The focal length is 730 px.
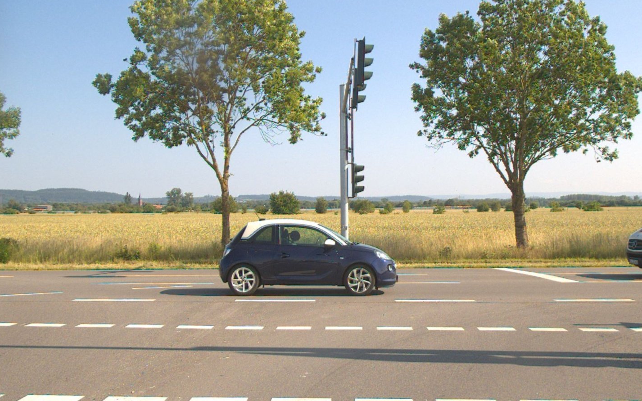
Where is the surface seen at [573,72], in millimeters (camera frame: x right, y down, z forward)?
(12659, -6131, 36395)

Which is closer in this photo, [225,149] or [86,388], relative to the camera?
[86,388]

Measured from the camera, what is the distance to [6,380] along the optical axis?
261 inches

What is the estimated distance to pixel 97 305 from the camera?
41.5 feet

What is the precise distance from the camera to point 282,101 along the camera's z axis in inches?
1256

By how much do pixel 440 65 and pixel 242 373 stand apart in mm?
27776

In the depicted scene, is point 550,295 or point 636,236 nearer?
point 550,295

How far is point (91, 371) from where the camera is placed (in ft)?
23.5

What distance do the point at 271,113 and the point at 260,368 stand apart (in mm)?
28311

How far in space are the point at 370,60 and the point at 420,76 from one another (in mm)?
14616

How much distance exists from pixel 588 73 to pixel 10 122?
2825 cm

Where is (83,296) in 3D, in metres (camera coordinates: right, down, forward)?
(-4.69, 1.81, 14.39)

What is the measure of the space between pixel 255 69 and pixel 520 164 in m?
12.7

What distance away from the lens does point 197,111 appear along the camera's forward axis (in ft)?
125

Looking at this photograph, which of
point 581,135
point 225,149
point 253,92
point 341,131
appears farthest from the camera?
point 253,92

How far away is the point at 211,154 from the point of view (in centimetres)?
3366

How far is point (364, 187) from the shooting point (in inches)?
1023

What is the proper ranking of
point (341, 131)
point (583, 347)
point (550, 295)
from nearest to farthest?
point (583, 347) < point (550, 295) < point (341, 131)

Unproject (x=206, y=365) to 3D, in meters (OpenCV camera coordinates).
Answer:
(-1.18, 1.62, 7.44)

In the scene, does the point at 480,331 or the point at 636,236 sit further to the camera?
the point at 636,236

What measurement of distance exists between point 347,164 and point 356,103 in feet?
11.3

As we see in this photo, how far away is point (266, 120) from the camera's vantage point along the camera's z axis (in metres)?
35.0

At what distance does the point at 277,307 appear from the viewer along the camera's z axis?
12.5 meters
